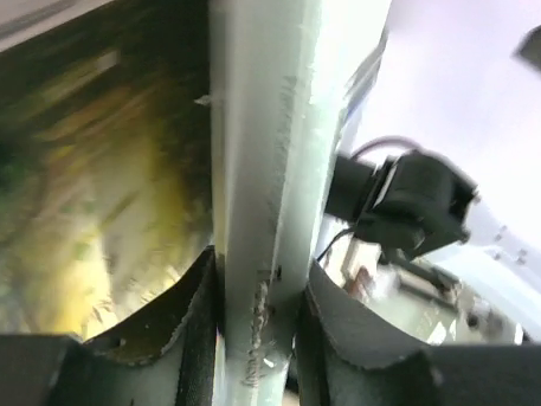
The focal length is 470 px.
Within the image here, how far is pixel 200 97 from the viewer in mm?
192

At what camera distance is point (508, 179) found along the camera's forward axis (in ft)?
2.321

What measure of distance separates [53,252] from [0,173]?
0.037 meters

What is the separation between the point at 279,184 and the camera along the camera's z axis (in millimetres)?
83

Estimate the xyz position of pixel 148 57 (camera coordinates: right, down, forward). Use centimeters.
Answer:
(-3.9, -4.7, 14.8)

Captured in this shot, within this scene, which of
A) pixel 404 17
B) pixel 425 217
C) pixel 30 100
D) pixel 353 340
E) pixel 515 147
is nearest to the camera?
pixel 353 340

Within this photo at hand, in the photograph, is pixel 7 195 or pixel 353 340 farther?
pixel 7 195

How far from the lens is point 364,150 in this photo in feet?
2.461

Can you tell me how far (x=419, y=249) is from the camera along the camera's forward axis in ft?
1.382

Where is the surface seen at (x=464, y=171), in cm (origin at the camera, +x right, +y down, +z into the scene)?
(30.3, -5.0, 72.8)

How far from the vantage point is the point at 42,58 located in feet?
0.358

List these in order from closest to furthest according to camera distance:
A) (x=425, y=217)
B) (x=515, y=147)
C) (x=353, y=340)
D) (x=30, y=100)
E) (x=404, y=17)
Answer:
(x=353, y=340), (x=30, y=100), (x=425, y=217), (x=404, y=17), (x=515, y=147)

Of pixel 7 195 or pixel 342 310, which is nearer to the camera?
pixel 342 310

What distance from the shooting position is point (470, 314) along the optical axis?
1.001 meters

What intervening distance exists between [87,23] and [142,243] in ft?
0.317

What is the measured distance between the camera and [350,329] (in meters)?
0.082

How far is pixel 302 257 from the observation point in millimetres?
100

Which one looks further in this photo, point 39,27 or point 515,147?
point 515,147

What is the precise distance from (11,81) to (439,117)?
0.673 m

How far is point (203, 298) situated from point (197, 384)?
2.0 centimetres

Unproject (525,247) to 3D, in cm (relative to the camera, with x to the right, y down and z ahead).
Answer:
(23.7, 4.2, 43.6)

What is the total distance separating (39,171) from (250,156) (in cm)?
7.1

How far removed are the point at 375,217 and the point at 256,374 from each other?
305 mm
